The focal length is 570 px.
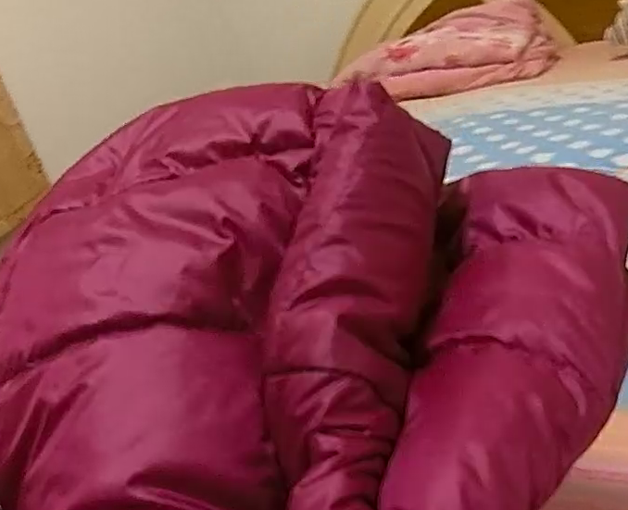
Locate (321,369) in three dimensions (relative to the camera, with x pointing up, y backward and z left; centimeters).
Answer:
(-2.2, -10.9, -0.1)

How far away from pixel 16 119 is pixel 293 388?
1.840 m

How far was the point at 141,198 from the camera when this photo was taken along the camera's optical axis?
0.540 feet

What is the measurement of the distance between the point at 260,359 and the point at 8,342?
80mm

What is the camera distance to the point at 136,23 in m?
2.043

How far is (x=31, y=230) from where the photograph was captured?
184 mm

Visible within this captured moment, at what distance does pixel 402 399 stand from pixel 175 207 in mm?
85

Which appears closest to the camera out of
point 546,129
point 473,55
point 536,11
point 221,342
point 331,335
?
point 331,335

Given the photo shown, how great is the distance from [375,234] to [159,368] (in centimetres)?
5.8

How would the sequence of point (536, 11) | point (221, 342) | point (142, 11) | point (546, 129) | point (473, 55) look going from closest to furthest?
point (221, 342) < point (546, 129) < point (473, 55) < point (536, 11) < point (142, 11)

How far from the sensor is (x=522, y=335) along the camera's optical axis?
0.105 metres

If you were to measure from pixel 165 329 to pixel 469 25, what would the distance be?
1.545m

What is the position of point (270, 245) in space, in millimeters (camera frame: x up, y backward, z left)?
(3, -150, 12)

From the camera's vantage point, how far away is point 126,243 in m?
0.154

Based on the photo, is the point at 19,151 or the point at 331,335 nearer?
the point at 331,335

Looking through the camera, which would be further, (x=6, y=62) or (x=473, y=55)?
(x=6, y=62)

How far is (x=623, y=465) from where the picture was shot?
22.7cm

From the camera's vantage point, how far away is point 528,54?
1294 millimetres

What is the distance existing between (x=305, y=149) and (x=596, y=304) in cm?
9.5

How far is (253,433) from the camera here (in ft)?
0.395

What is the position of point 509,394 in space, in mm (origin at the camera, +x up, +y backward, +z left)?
(-24, -95, -35)

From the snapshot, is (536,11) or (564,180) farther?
(536,11)

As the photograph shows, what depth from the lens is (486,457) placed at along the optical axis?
0.087m
